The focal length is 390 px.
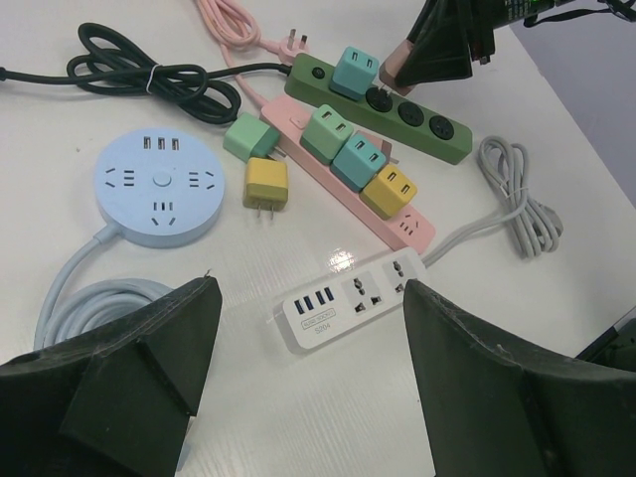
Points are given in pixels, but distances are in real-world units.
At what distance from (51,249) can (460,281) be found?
405 millimetres

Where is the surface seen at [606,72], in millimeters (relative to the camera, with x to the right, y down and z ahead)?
(465, -278, 629)

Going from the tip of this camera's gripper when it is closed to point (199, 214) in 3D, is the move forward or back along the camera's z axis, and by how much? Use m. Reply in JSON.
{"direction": "forward", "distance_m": 0.189}

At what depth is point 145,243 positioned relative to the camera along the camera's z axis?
0.333 metres

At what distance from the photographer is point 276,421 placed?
32.5 centimetres

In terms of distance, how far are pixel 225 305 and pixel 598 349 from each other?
46.3cm

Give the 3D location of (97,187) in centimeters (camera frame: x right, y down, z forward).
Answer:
(-18.4, -4.5, 31.6)

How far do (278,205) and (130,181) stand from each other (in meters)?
0.133

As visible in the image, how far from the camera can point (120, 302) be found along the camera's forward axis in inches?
10.83

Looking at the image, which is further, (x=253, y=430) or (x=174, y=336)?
(x=253, y=430)

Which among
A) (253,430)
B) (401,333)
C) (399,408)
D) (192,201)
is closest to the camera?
(253,430)

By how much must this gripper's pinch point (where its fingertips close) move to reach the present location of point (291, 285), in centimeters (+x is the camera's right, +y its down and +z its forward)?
(-2.5, 2.6, 22.4)

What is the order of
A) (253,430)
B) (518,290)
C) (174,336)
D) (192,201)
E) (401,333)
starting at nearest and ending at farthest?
(174,336) < (253,430) < (192,201) < (401,333) < (518,290)

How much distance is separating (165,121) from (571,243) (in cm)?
54.6

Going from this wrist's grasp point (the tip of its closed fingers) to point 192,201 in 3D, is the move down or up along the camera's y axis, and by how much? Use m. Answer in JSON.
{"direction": "up", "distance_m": 0.052}

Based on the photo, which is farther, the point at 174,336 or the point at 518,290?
the point at 518,290

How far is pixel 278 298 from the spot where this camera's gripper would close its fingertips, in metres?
0.222

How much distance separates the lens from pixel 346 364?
36.5 cm

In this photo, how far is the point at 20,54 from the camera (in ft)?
1.194

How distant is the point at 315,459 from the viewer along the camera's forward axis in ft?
1.066

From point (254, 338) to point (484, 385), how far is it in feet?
0.960

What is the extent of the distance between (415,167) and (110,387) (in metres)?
0.461

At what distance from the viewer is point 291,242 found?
0.390 metres

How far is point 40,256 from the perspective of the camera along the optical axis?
12.13 inches

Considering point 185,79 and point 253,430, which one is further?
point 185,79

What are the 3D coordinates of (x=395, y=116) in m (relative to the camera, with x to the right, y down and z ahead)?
(0.088, -0.151, 0.468)

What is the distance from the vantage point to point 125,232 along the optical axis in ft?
1.054
